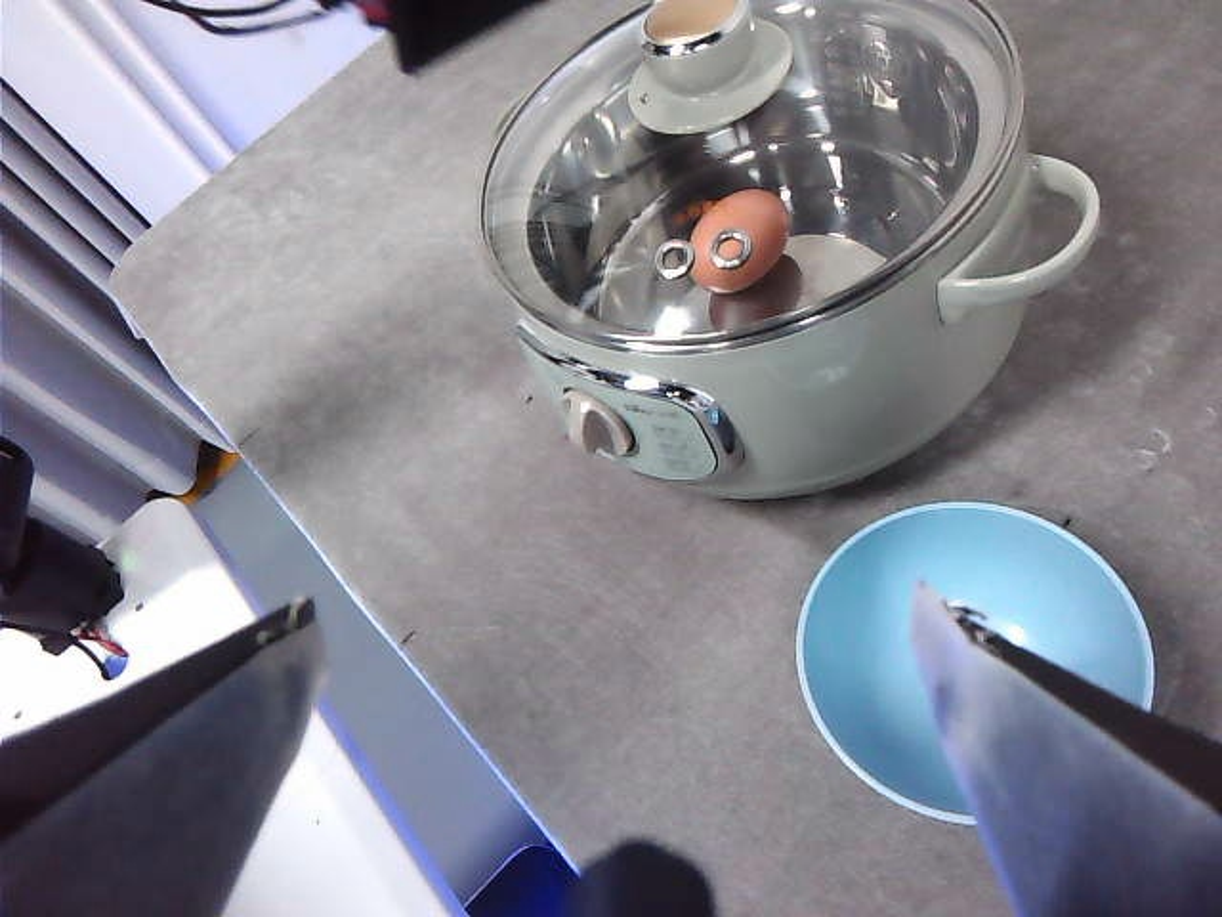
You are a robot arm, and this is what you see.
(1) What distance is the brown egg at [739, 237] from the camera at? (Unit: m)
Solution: About 0.413 m.
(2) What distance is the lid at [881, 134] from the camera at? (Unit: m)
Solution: About 0.427 m.
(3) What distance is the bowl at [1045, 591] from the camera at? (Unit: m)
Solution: About 0.337 m.
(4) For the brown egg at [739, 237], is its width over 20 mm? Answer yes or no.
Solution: Yes.
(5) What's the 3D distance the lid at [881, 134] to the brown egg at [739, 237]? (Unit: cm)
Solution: About 9.0 cm.
